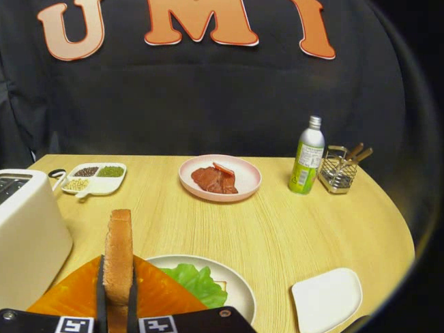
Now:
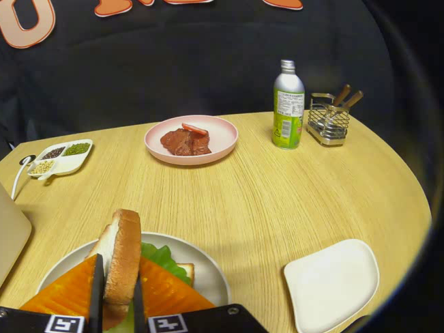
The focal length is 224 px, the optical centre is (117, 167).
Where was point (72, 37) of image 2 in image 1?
[116, 59]
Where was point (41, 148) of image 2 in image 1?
[72, 164]
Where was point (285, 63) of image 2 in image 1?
[313, 119]
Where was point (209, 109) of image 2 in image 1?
[233, 148]
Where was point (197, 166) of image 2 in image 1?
[224, 203]
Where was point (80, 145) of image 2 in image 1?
[114, 168]
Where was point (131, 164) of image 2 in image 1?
[164, 194]
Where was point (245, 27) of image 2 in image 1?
[279, 75]
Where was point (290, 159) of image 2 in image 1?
[302, 203]
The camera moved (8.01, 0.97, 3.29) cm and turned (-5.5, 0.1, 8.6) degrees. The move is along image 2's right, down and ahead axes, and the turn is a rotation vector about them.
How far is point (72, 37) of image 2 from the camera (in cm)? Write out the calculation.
In image 1: (116, 59)
Lens distortion: too large to triangulate
Depth by eye ≈ 62.0 cm
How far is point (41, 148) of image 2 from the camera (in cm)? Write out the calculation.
In image 1: (72, 164)
Lens distortion: small
Corrected for the turn = (72, 164) rotated by (5.5, -0.1, -8.6) degrees = (70, 149)
Disparity in x = 70 − 41 = 29 px
Pixels from centre = 70 − 117 = -47 px
Depth = (focal length × move right − pixels from centre × move ahead) / disparity = (224 × 8.01 − (-47) × 3.29) / 29 = (1794.24 − (-154.63)) / 29 = 1948.87 / 29 = 67.2 cm
